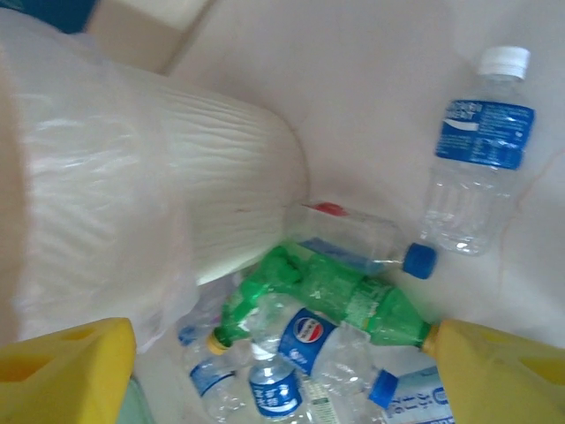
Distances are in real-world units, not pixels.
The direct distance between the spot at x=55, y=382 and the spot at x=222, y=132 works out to 277 millimetres.
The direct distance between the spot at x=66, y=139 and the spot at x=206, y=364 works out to 425 millimetres.
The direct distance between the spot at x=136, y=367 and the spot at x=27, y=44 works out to 737 millimetres.
